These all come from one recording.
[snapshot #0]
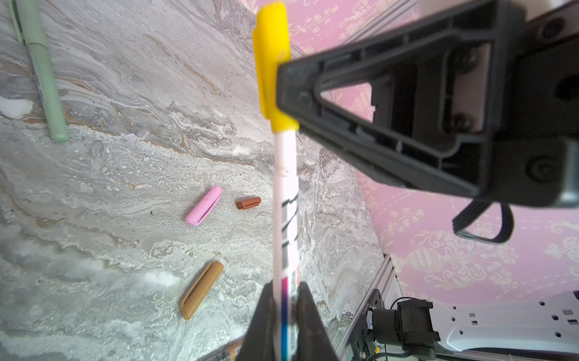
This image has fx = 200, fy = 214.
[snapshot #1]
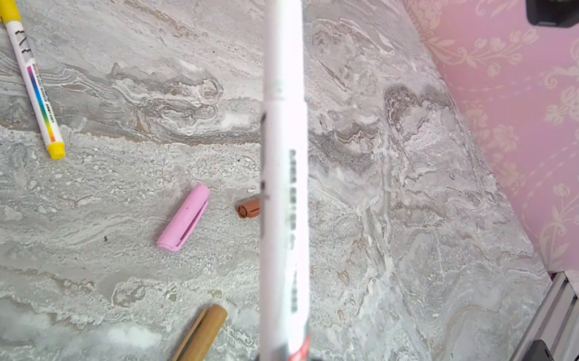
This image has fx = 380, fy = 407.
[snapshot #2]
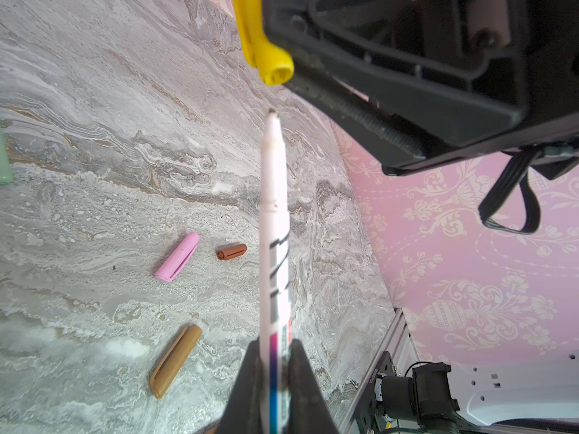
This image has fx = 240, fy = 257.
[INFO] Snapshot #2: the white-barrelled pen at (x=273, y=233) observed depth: 8 cm
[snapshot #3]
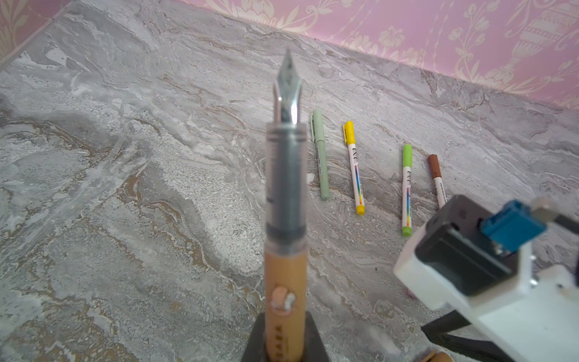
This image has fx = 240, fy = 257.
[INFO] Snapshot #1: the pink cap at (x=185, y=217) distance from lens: 29 cm
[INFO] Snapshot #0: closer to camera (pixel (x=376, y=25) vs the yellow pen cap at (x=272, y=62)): the yellow pen cap at (x=272, y=62)
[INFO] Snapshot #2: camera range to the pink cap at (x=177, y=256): 24 cm
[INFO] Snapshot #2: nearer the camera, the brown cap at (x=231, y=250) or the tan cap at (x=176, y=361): the tan cap
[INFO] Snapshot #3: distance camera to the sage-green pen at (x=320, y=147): 33 cm
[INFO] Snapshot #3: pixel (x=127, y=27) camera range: 38 cm
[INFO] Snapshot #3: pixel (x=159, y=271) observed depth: 22 cm
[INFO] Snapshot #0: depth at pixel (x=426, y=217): 67 cm
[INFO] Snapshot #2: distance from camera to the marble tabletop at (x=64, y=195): 19 cm
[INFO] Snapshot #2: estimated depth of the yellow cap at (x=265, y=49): 7 cm
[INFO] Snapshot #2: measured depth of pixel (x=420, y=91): 7 cm
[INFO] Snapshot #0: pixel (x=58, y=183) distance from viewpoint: 17 cm
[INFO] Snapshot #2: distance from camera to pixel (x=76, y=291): 18 cm
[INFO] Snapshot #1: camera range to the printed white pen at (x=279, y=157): 8 cm
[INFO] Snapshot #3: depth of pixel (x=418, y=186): 34 cm
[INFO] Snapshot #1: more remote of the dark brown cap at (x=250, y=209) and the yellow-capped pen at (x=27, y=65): the dark brown cap
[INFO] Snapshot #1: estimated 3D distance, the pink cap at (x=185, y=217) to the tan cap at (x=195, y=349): 9 cm
